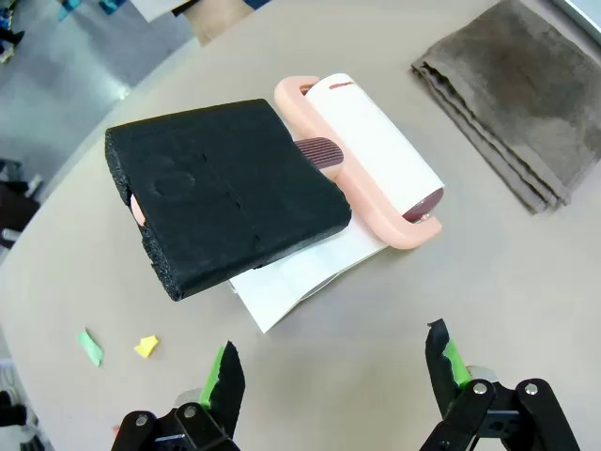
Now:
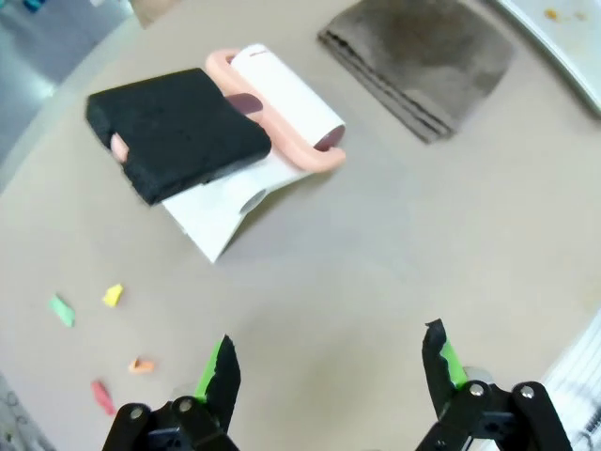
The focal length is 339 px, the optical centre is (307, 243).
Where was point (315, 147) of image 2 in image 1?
[405, 215]
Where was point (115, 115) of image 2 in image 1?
[134, 163]
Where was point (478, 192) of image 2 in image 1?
[580, 277]
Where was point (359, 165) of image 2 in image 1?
[451, 235]
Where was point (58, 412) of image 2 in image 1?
[76, 442]
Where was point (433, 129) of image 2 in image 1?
[541, 196]
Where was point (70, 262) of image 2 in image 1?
[105, 298]
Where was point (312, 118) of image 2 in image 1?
[404, 178]
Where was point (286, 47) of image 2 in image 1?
[374, 78]
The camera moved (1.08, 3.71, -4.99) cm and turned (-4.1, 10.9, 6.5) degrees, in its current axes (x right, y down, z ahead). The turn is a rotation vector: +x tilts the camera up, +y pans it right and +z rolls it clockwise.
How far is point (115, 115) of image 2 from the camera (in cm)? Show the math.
In image 1: (134, 163)
Lens distortion: too large to triangulate
Estimated depth ~ 15.0 cm
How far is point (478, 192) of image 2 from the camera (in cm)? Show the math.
In image 1: (580, 277)
Lens distortion: too large to triangulate
Estimated depth ~ 29.2 cm
